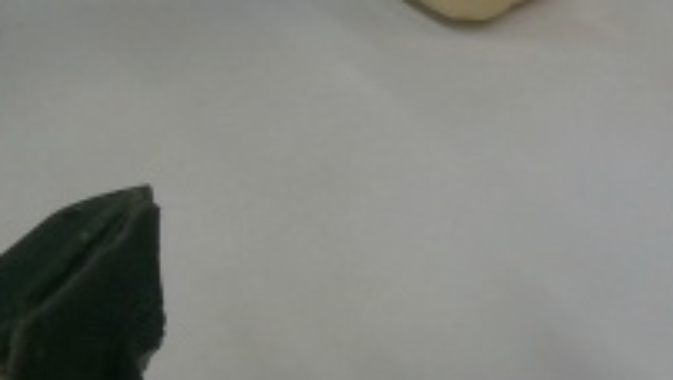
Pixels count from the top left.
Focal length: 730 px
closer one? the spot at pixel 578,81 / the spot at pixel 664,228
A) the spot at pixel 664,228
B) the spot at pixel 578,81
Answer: A) the spot at pixel 664,228
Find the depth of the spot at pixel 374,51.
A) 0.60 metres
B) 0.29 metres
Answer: B) 0.29 metres
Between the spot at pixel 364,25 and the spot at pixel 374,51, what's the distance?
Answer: 0.02 metres.
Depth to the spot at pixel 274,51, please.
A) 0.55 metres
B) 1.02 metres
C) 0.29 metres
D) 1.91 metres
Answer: C) 0.29 metres
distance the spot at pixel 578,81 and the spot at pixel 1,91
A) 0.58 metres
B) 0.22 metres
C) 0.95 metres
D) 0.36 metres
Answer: B) 0.22 metres
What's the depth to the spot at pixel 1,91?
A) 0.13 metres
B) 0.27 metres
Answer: B) 0.27 metres
